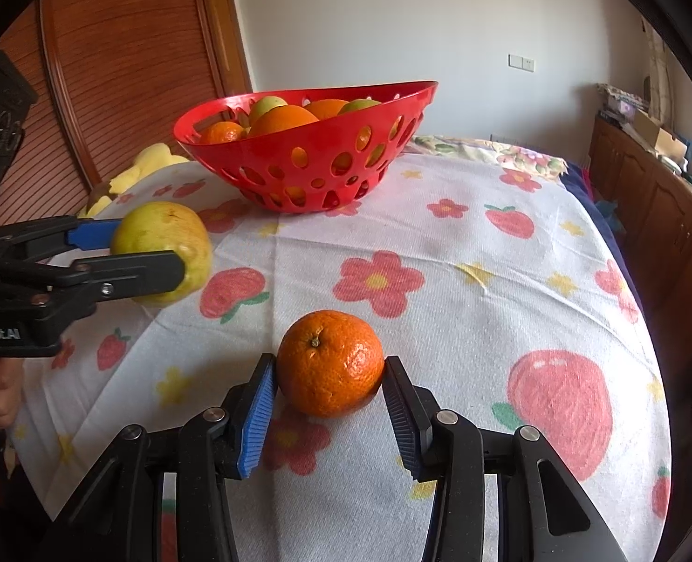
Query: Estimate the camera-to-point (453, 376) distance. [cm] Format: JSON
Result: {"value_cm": 13.0}
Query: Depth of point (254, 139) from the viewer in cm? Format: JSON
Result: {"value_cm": 14.7}
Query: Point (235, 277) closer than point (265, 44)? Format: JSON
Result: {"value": true}
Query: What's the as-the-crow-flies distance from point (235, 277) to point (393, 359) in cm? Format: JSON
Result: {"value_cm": 13.1}
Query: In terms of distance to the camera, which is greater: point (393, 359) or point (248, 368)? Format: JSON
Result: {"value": "point (248, 368)"}
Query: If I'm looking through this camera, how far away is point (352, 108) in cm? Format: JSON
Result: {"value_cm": 21.2}
